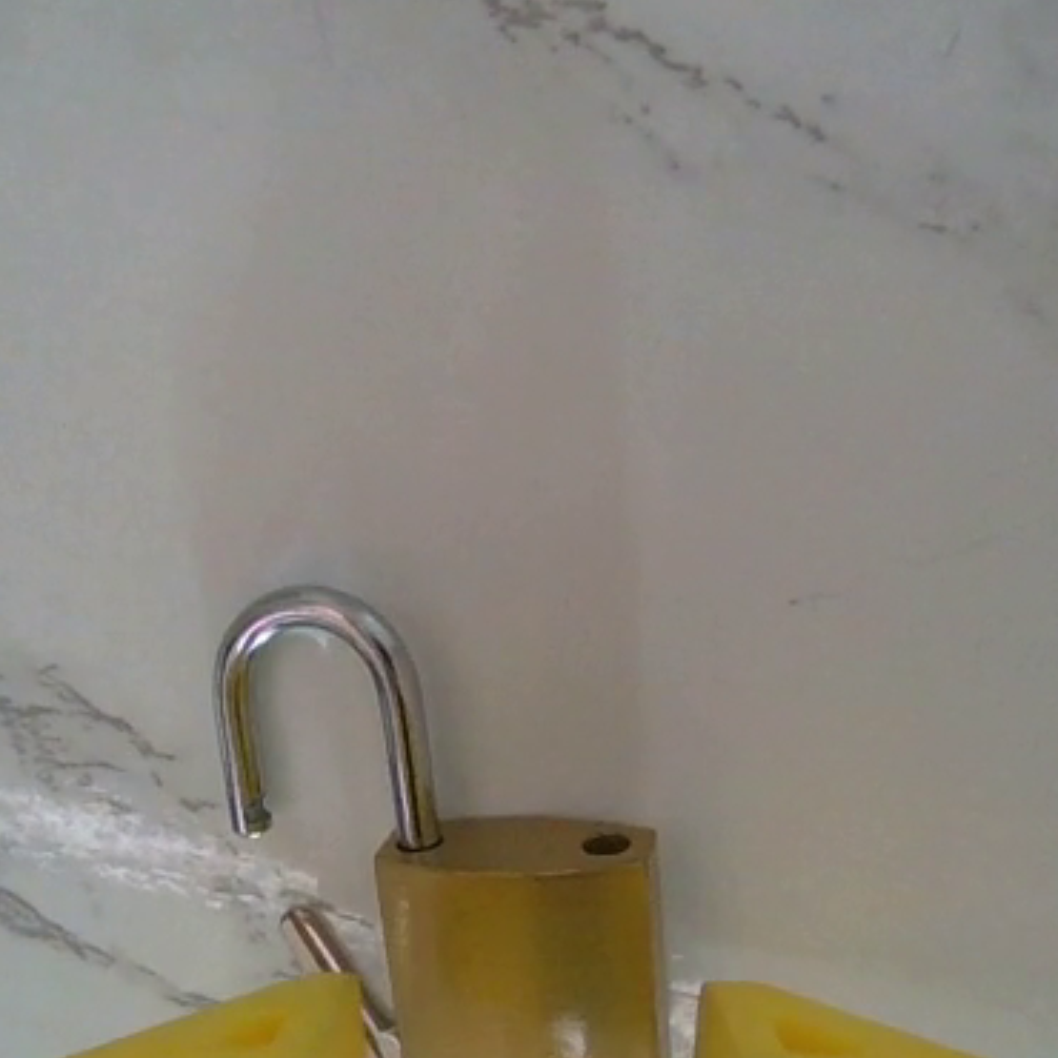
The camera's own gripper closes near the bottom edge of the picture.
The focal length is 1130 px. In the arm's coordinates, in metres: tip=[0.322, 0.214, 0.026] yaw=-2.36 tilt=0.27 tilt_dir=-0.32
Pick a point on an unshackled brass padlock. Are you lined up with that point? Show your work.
Unshackled brass padlock: pixel (521, 950)
Going straight down, the gripper lands at: (534, 1013)
Gap right in the image: about -0.001 m
Gap up in the image: about 0.005 m
Image right, in the arm's axes = (cos(yaw), sin(yaw)) = (cos(-2.36), sin(-2.36)) = (-0.710, -0.704)
Image up, in the arm's axes = (-sin(yaw), cos(yaw)) = (0.704, -0.710)
Move = gap right * image right + gap up * image up = -0.001 * (-0.710, -0.704) + 0.005 * (0.704, -0.710) = (0.004, -0.003) m
Target = tip + move = (0.322, 0.214) + (0.004, -0.003) = (0.326, 0.211) m
Distance to move = sqrt(0.004^2 + (-0.003)^2) = 0.005 m
Lined up (within 0.02 m)? 0.005 < 0.02, so yes
